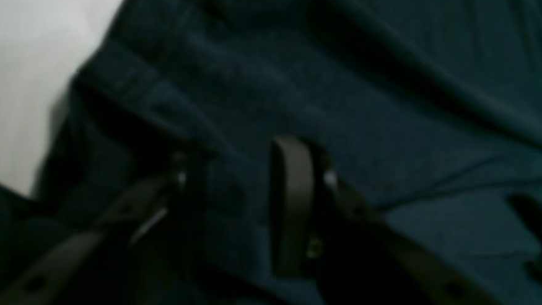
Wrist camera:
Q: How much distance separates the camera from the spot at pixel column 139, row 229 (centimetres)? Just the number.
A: 7.5
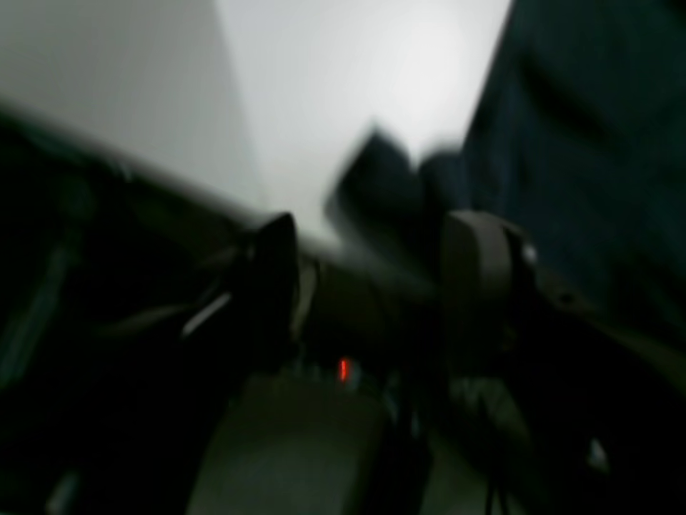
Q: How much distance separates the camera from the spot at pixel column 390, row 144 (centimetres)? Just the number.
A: 20.8
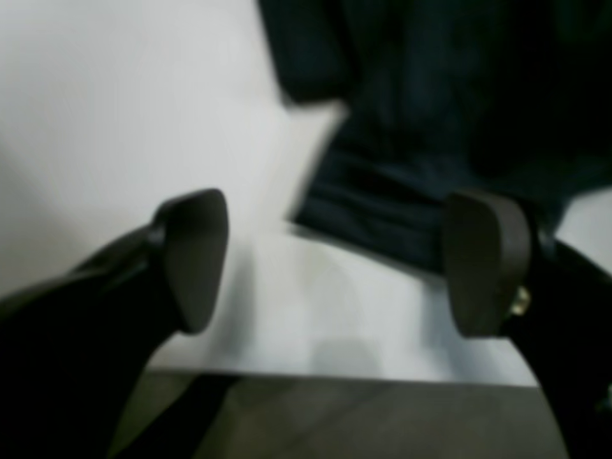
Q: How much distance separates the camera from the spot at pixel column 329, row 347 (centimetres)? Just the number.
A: 16.3
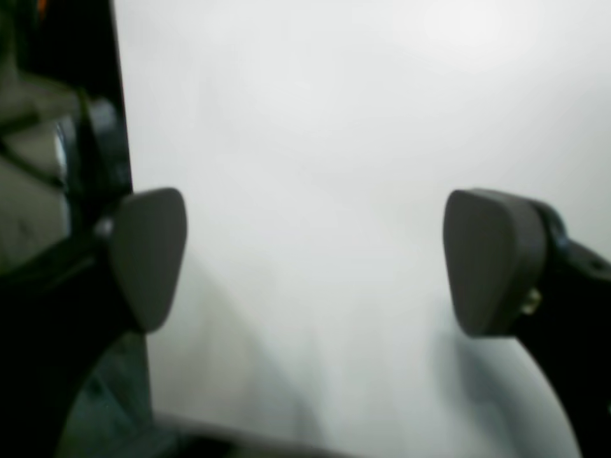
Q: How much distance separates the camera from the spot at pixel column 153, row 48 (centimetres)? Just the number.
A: 30.0
